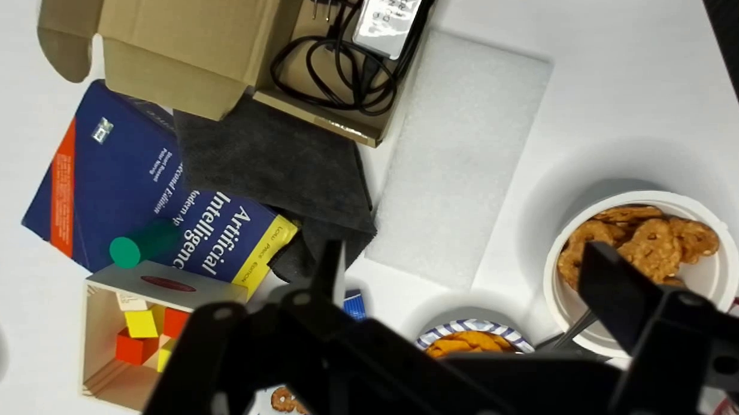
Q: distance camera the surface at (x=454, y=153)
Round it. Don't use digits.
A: Forty-two centimetres.
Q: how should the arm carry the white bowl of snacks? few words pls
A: Keep it level, don't spill
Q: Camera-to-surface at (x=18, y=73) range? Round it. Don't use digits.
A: Forty-eight centimetres.
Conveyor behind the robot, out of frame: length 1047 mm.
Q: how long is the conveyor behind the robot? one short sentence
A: The conveyor is 1047 mm long.
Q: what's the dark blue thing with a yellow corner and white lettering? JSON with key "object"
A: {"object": "book"}
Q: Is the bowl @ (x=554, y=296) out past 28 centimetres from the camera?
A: Yes.
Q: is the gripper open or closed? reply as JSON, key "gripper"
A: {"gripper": "open"}
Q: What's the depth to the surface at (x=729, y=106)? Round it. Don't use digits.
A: Thirty-eight centimetres.
